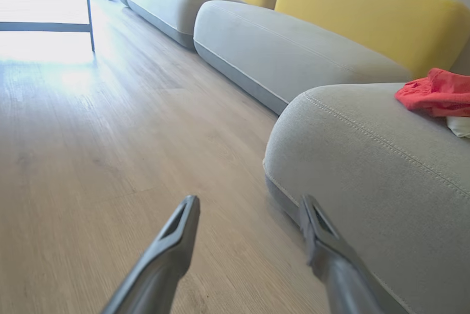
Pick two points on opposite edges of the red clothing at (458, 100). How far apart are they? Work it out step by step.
Actual size ≈ 7.0 cm
Opposite edges: (455, 116), (463, 76)
Apparent size = √((463 − 455)² + (116 − 76)²) = 41 px
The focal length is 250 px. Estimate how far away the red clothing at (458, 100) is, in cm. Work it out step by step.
Distance from the camera = focal length × actual size ÷ apparent size = 250 × 7.0 ÷ 41 = 42.7 cm
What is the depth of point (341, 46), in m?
1.01
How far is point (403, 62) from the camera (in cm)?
114.5
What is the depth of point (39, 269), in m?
0.44
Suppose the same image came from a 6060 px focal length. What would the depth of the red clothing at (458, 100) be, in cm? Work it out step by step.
Distance from the camera = focal length × actual size ÷ apparent size = 6060 × 7.0 ÷ 41 = 1034.6 cm
